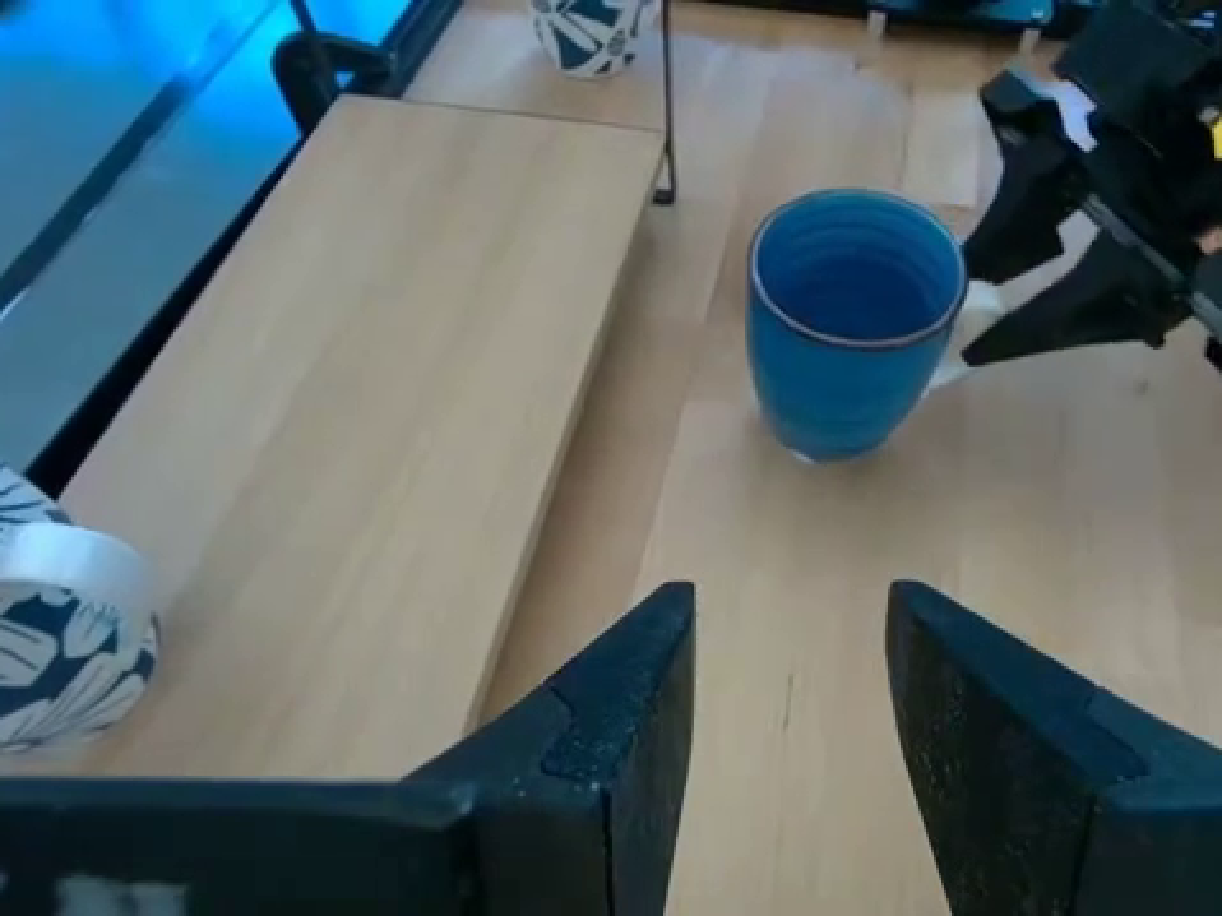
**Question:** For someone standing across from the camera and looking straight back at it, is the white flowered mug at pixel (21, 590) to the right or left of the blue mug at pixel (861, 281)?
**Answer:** right

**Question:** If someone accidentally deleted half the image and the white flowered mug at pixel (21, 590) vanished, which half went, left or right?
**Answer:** left

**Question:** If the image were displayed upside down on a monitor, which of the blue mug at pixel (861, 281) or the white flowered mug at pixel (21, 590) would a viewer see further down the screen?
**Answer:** the blue mug

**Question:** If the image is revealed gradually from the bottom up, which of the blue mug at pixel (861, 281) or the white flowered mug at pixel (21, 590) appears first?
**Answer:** the white flowered mug

